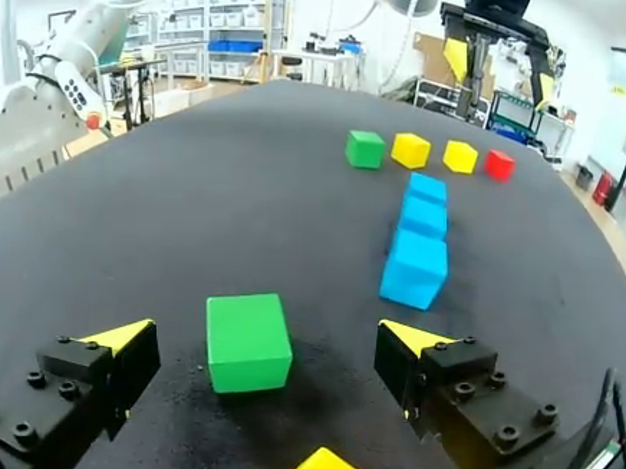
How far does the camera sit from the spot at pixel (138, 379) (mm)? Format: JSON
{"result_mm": 81}

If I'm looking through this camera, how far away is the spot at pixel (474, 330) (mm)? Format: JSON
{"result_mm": 155}

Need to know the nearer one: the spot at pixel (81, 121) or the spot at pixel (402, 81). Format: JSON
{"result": "spot at pixel (81, 121)"}

